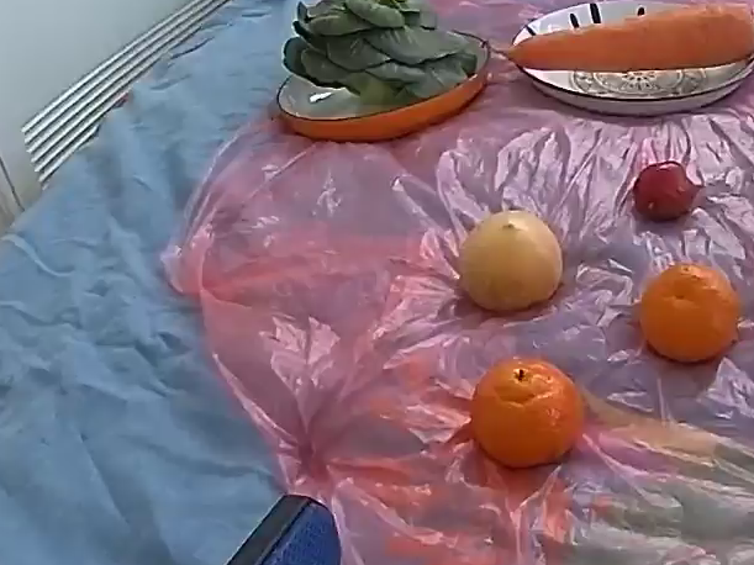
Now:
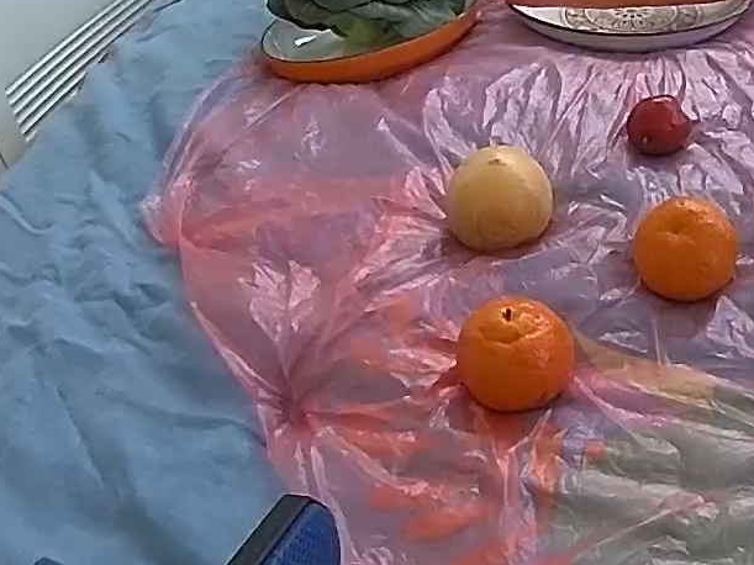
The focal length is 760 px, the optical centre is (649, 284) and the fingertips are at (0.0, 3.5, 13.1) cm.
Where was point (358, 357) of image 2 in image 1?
[376, 412]
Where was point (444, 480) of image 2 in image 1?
[460, 531]
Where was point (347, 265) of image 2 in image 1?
[365, 323]
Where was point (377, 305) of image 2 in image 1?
[394, 362]
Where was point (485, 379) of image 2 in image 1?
[498, 436]
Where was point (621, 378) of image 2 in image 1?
[628, 436]
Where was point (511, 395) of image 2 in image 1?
[523, 452]
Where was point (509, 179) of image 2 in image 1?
[521, 243]
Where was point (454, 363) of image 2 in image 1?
[469, 420]
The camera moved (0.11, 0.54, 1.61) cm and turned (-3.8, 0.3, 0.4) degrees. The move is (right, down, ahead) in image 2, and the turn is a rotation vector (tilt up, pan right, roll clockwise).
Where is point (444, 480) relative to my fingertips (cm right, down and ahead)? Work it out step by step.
Same point in image 1: (460, 531)
Lens distortion: too large to triangulate
Depth ≈ 25.7 cm
Right of the camera ≈ -7.3 cm
Down from the camera ≈ 7.0 cm
From the fingertips = (right, down, depth) - fingertips = (-7.3, 7.0, 25.7) - (0.0, 3.5, 13.1) = (-7.3, 3.5, 12.6) cm
Between the fingers? no
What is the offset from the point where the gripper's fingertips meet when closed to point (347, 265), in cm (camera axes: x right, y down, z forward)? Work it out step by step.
Same point in image 1: (365, 323)
Lens distortion: too large to triangulate
Depth ≈ 32.9 cm
Right of the camera ≈ -13.9 cm
Down from the camera ≈ -0.8 cm
From the fingertips = (right, down, depth) - fingertips = (-13.9, -0.8, 32.9) - (0.0, 3.5, 13.1) = (-13.9, -4.3, 19.8) cm
Between the fingers? no
